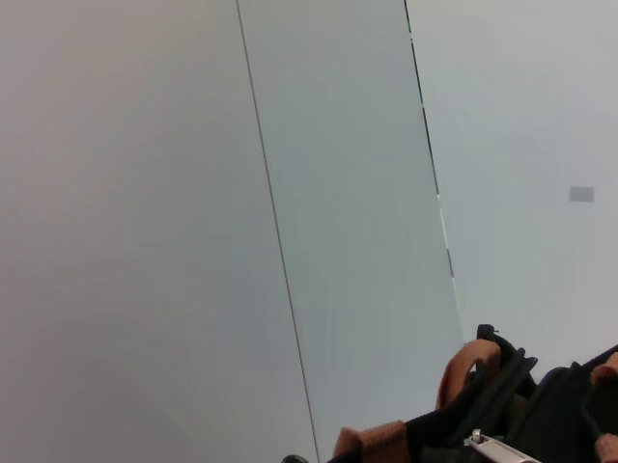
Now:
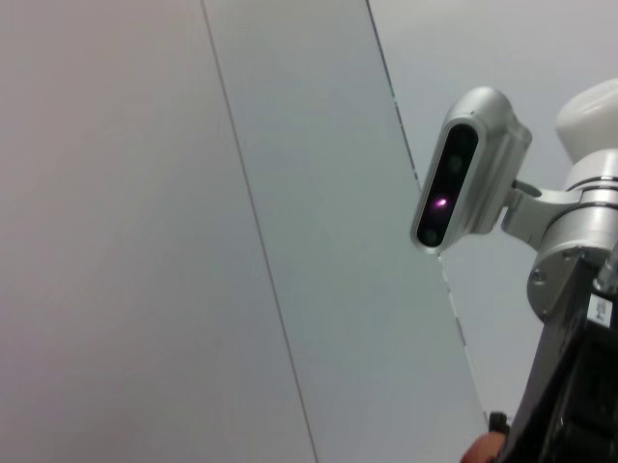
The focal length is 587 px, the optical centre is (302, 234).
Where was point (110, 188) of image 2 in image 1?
[112, 75]
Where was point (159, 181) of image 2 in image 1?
[163, 74]
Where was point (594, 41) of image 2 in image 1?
out of view
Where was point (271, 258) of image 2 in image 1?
[272, 168]
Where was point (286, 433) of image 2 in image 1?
[273, 339]
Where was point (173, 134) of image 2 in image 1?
[180, 26]
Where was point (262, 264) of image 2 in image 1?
[262, 173]
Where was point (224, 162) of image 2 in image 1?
[231, 63]
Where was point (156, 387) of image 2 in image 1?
[151, 281]
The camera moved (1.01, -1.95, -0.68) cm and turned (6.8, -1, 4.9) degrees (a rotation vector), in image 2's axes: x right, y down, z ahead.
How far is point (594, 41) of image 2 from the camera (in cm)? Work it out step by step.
In image 1: out of view, so can't triangulate
Estimated depth: about 82.4 cm
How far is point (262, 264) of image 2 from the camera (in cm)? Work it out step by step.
In image 1: (262, 173)
Lens distortion: small
Without the rotation = (262, 173) rotated by (-6.8, 1, -4.9) degrees = (270, 246)
Shift in y = 246 - 264 = -18 px
Pixels from centre = 246 - 234 = 12 px
Depth = (focal length * move down - pixels from centre * move ahead) / shift = (587 * (-1.95) - 12 * (-0.68)) / (-18) = (-1144.65 - (-8.16)) / (-18) = -1136.49 / (-18) = 63.1 cm
